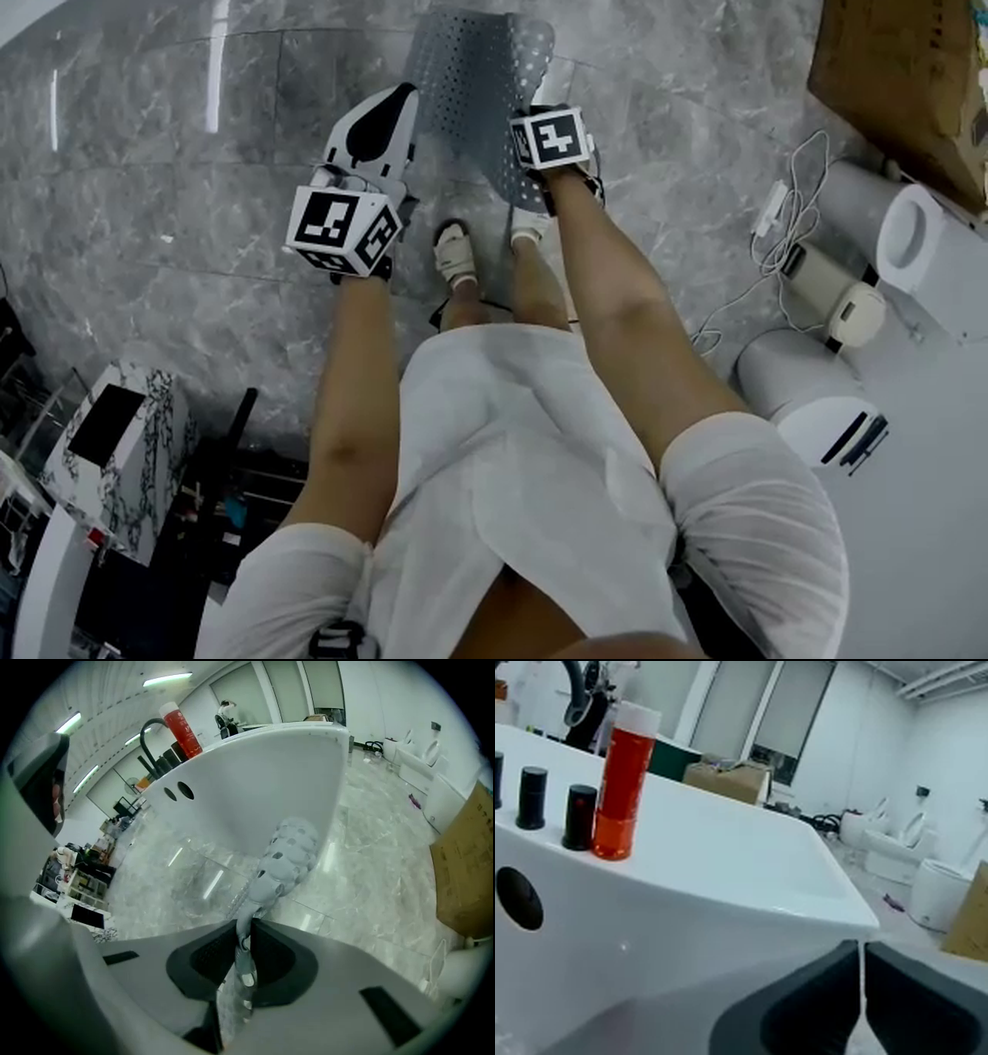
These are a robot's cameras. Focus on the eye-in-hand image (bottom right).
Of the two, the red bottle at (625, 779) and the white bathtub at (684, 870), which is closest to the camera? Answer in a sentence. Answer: The nearer one is the red bottle.
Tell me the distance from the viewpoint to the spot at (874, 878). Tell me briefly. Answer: Roughly 8.0 feet from the viewpoint.
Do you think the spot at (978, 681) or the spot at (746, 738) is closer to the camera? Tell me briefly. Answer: Should be the spot at (978, 681).
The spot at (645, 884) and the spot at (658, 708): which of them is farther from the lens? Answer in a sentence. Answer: My answer is the spot at (658, 708).
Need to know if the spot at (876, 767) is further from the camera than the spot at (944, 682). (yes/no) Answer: Yes
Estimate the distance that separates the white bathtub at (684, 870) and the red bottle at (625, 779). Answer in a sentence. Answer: They're about 0.5 feet apart.
